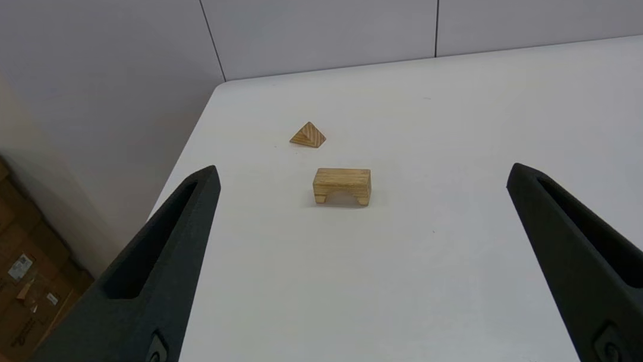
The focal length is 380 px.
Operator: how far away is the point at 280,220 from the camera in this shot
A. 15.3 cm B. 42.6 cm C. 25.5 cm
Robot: B
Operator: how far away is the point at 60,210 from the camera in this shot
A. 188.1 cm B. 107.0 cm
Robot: B
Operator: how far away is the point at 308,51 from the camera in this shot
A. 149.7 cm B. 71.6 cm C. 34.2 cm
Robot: B
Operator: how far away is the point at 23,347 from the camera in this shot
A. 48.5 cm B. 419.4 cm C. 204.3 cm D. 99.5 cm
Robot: D
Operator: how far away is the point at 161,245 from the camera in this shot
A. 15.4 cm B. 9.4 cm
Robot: B
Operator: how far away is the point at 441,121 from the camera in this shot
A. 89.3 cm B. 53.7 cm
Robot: B
